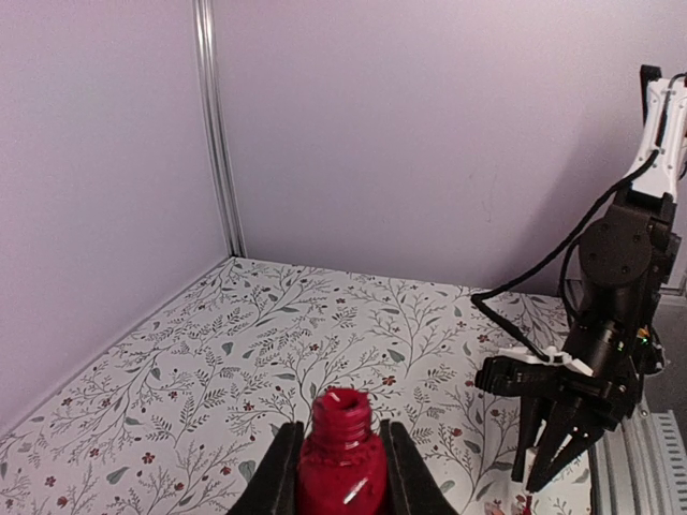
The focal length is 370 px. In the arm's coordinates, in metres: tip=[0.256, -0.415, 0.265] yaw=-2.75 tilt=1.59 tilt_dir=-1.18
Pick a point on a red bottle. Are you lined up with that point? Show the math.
Red bottle: at (341, 466)
Going straight down, the gripper lands: below the picture
Error right in the picture ~ 0.001 m
Error up in the picture ~ -0.022 m, ignoring height (the point only appears above the landing spot because of the viewpoint)
Picture right, in the arm's axes = (cos(yaw), sin(yaw)) = (cos(-2.75), sin(-2.75)) = (-0.924, -0.382)
Picture up, in the arm's axes = (-sin(yaw), cos(yaw)) = (0.382, -0.924)
Move = error right * picture right + error up * picture up = 0.001 * (-0.924, -0.382) + (-0.022) * (0.382, -0.924) = (-0.009, 0.020) m
New position = tip + move = (0.256, -0.415) + (-0.009, 0.020) = (0.247, -0.395) m
Length of the move = sqrt((-0.009)**2 + 0.020**2) = 0.022 m
Lined up (within 0.02 m)? 0.022 >= 0.02, so no
